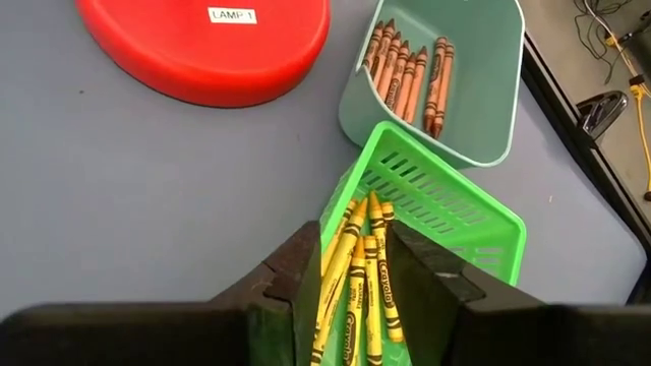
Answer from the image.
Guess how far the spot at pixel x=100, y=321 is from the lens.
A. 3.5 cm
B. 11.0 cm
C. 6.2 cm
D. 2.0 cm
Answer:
A.
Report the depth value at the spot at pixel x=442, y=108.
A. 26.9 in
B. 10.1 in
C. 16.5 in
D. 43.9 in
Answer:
B.
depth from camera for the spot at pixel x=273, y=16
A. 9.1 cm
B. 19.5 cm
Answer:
B.
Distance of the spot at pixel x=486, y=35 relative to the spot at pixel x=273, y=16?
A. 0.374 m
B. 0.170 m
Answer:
B.
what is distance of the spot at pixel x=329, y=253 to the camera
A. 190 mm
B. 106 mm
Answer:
A.
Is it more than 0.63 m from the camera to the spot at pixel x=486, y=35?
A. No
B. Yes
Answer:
A.
